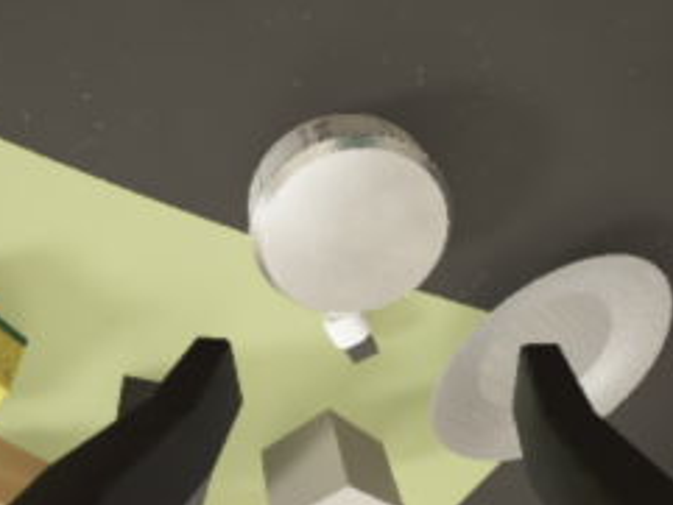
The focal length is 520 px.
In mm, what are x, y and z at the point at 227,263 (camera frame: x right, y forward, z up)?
(-52, 246, -6)

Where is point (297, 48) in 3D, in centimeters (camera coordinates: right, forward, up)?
(-1.7, 19.8, 8.1)

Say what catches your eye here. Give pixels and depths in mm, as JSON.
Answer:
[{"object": "can", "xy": [347, 216], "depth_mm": 203}, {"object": "plate", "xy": [576, 313], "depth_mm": 307}, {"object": "cube", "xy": [330, 481], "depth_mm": 274}, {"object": "plug", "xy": [353, 336], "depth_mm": 261}]

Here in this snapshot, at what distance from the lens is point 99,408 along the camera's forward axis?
284 millimetres

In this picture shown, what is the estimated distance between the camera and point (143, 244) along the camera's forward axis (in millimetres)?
233

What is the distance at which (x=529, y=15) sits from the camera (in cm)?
20.3

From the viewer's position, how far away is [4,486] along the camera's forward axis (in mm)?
264

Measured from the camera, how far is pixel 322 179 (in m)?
0.192

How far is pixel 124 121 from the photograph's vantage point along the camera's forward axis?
20.1cm

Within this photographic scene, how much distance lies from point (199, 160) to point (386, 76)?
88 mm

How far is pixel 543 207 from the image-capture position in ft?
0.858

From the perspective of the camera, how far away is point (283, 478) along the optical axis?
0.297 meters
